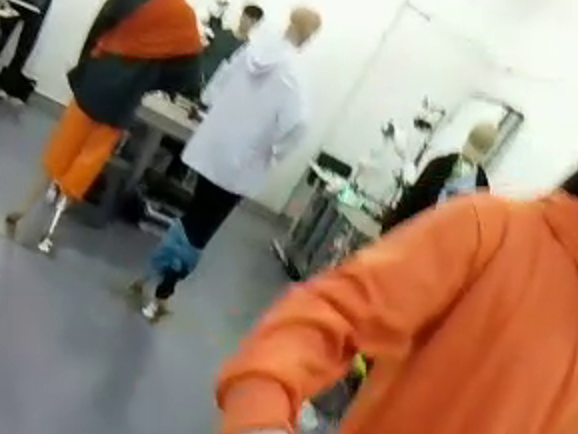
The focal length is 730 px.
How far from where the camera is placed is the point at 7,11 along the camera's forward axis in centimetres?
468.4

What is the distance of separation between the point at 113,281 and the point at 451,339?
3.176 metres

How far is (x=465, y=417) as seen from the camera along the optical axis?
841mm

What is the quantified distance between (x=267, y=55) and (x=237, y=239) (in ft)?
8.718

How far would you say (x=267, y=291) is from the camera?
16.210 feet

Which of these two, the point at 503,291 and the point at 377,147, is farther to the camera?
the point at 377,147

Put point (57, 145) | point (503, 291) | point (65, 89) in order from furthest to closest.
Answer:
point (65, 89) > point (57, 145) > point (503, 291)

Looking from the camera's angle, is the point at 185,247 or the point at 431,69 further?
the point at 431,69

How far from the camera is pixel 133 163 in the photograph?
4.576 meters

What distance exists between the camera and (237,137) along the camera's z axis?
10.605ft

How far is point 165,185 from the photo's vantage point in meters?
4.949

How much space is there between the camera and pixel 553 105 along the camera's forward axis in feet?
15.749

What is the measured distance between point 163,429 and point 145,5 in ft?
6.279

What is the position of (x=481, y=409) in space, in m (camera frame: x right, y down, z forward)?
(0.232, 0.231, 0.835)

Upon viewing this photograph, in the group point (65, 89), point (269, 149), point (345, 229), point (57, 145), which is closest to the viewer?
point (269, 149)

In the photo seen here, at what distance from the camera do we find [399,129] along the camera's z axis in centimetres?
617.9

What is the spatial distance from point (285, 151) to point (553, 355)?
254.1 centimetres

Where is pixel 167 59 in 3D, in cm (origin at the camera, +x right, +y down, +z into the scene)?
(-57.9, -75.3, 336.3)

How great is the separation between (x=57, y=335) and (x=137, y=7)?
1545mm

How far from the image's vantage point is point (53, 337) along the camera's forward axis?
9.717 ft

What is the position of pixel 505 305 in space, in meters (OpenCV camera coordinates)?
(0.257, 0.102, 0.832)

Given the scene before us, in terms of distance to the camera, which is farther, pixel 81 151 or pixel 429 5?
pixel 429 5

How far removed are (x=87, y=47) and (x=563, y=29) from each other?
350.7cm
